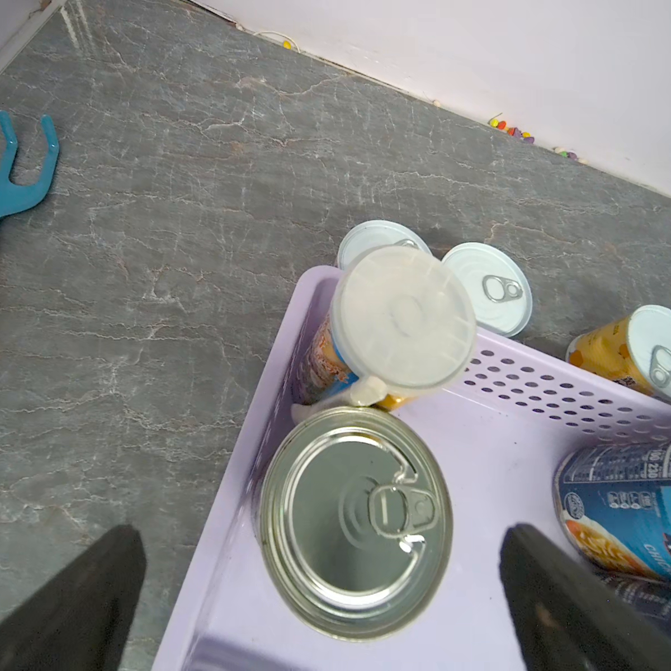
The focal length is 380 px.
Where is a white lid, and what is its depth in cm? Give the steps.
Location: (491, 275)
Edge pixels: (468, 242), (520, 330)
Size in pixels = sqrt((520 - 468)**2 + (330 - 242)**2) = 102 px
True size ~ 7.3 cm
Distance from the camera = focal length * true size / size in pixels = 380 * 7.3 / 102 = 27.2 cm
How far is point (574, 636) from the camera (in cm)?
6.6
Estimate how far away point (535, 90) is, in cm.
43.3
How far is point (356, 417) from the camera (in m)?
0.16
